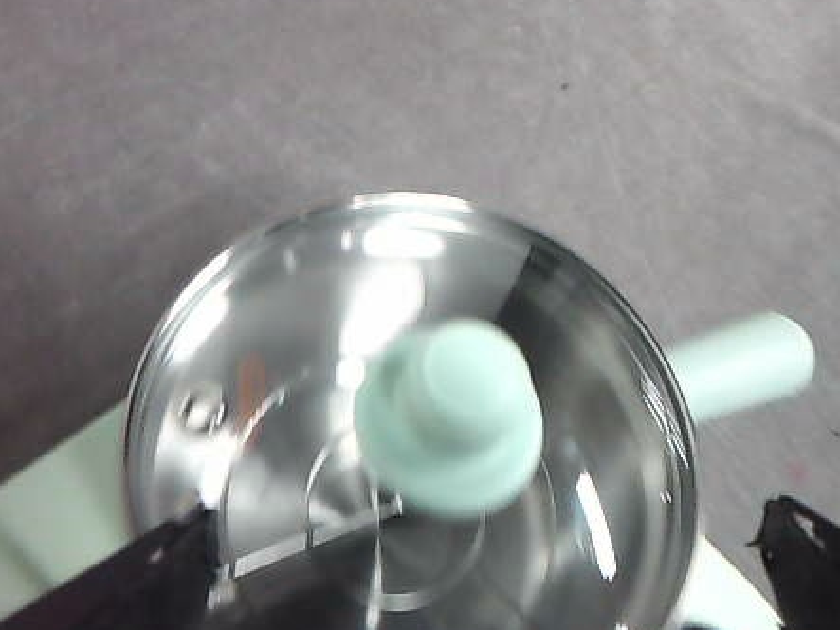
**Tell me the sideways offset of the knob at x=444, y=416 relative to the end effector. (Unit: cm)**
1.2 cm to the left, approximately.

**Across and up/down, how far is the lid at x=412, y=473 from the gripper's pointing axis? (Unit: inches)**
Move the gripper 0.8 in to the left and 1.5 in down.

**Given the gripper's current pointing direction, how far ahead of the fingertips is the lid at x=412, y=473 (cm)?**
Approx. 7.8 cm.

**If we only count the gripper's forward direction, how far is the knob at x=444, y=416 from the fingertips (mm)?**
Roughly 74 mm ahead of the tips.

